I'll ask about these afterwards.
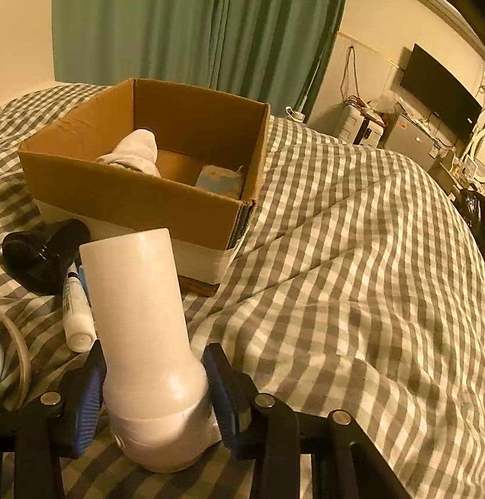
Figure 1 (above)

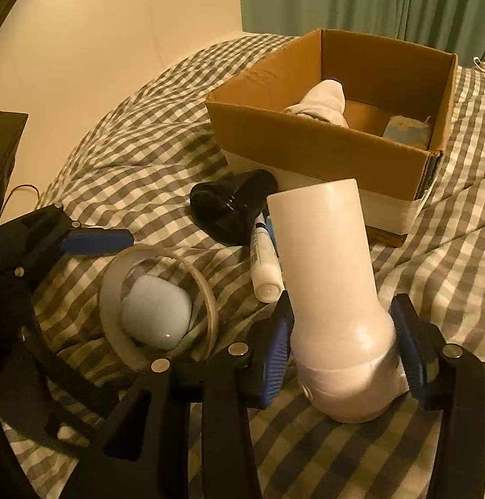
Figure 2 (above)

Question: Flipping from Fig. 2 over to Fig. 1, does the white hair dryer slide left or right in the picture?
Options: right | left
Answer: left

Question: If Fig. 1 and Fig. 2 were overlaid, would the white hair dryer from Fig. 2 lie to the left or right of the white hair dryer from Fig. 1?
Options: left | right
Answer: right

